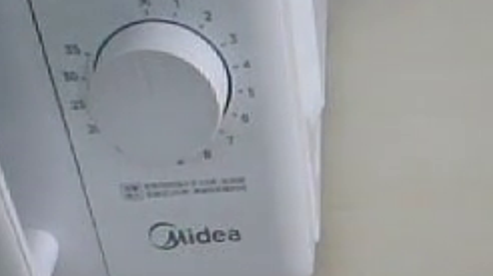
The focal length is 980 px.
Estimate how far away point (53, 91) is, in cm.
34.2
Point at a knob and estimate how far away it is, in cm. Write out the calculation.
Location: (161, 95)
Opposite edges: (110, 35), (206, 143)
Span in the image = √((206 − 110)² + (143 − 35)²) = 144 px
True span ≈ 4.7 cm
Depth = focal length × true span ÷ span in the image = 980 × 4.7 ÷ 144 = 32.0 cm
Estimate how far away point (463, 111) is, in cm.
54.1
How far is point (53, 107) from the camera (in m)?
0.346
